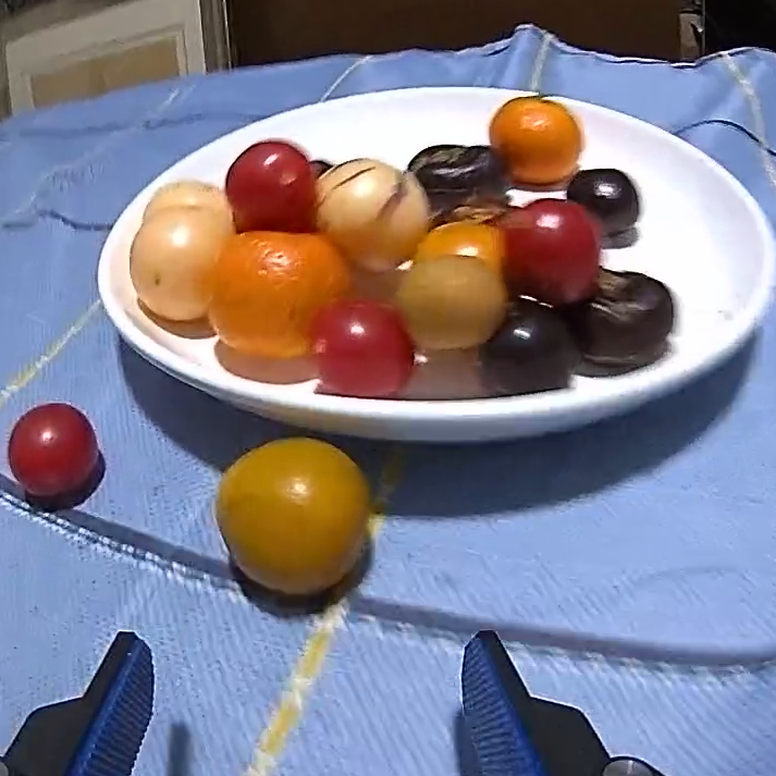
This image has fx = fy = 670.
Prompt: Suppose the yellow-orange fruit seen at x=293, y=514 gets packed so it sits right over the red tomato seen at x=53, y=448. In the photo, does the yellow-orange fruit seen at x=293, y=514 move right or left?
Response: Left.

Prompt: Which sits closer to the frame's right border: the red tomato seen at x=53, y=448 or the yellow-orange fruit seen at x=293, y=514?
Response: The yellow-orange fruit.

